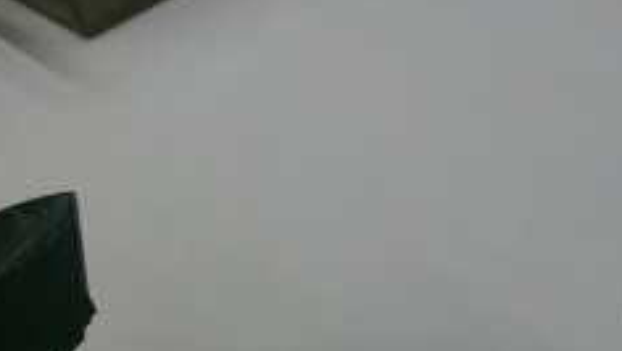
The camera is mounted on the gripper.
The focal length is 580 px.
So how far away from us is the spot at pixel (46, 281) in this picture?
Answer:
7.3cm
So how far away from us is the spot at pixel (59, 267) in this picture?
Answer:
7.6cm
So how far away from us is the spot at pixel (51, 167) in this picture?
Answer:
24.2cm
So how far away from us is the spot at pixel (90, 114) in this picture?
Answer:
26.6cm
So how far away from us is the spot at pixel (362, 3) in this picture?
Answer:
33.7cm
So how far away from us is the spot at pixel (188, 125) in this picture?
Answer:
26.1cm
